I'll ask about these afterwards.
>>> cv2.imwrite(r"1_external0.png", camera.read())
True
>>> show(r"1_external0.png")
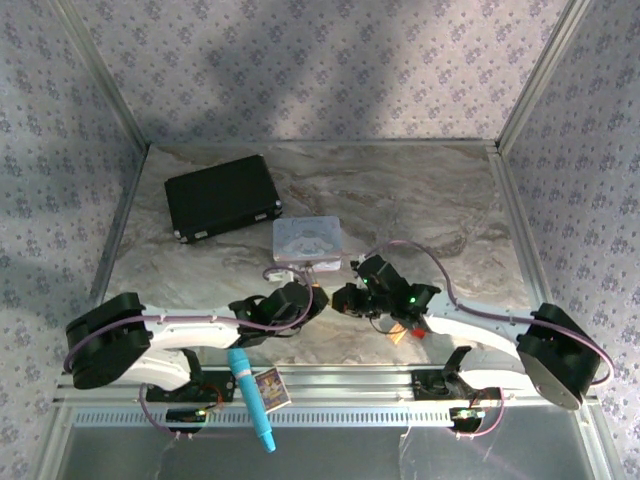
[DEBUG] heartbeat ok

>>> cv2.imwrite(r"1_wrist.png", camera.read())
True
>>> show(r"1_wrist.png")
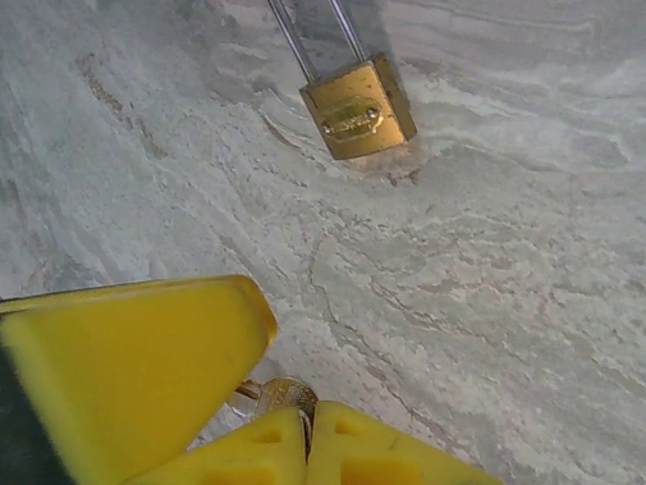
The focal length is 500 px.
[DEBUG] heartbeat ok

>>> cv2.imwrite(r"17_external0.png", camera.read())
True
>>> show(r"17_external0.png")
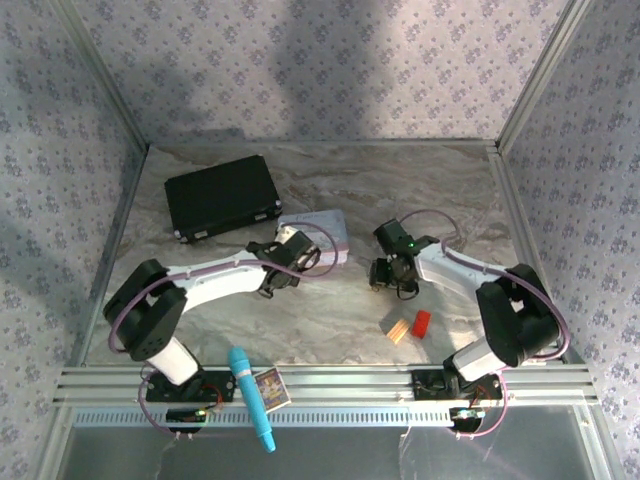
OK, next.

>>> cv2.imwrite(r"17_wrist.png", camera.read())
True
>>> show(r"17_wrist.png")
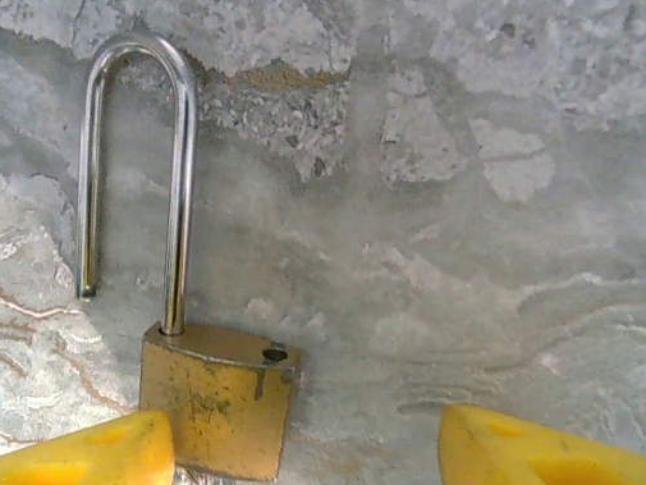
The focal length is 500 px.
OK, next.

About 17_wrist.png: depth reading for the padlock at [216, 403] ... 9 centimeters
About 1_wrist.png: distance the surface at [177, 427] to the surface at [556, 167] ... 11 centimeters
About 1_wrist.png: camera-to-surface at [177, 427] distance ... 8 centimeters
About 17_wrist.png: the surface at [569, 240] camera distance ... 9 centimeters
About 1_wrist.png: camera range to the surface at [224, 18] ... 21 centimeters
